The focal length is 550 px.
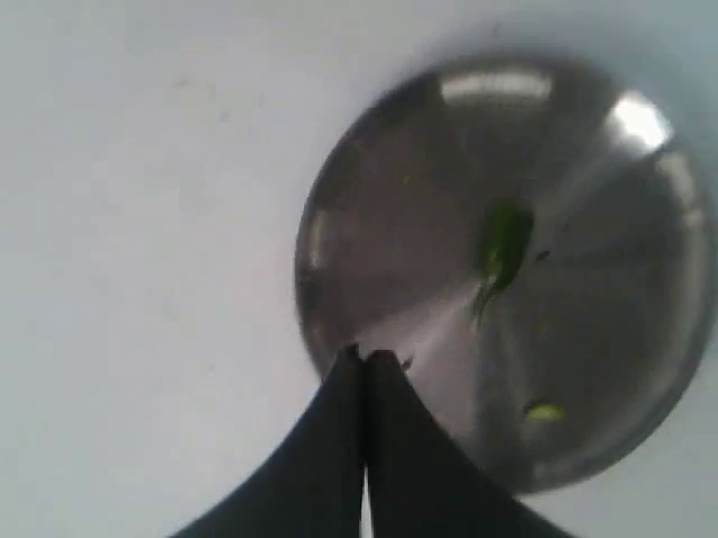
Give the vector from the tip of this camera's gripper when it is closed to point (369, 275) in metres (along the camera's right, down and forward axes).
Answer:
(0.007, -0.011, 0.248)

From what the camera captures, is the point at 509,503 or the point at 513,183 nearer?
the point at 509,503

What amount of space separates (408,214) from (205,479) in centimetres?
22.8

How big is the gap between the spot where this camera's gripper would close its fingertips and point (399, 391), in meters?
0.03

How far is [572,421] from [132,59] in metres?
0.39

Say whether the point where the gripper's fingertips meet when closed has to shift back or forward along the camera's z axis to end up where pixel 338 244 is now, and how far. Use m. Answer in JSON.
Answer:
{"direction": "forward", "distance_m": 0.249}

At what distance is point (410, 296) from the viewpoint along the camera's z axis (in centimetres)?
36.5

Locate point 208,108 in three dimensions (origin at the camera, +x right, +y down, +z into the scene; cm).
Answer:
(-10.6, -9.6, 39.4)

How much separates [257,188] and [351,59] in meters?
0.11

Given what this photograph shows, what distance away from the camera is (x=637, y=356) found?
345mm

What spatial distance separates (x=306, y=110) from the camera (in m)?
0.38

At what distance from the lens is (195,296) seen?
0.40m

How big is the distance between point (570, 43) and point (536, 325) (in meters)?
0.18

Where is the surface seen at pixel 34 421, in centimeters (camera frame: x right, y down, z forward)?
(-23.2, 12.8, 40.1)

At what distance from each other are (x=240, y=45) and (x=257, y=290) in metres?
0.17

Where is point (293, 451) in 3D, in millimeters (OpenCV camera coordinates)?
(-9, 29, 78)

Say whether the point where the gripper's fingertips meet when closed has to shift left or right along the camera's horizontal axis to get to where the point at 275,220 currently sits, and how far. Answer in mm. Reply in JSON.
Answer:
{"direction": "left", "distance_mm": 59}

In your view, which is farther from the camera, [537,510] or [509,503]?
[537,510]

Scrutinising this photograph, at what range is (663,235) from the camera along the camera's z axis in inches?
13.49

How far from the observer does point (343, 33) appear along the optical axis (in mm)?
372

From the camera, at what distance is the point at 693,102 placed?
1.105ft

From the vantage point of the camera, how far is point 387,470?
0.07 m

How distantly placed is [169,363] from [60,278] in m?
0.11

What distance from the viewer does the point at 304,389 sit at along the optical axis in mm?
379

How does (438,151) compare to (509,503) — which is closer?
(509,503)
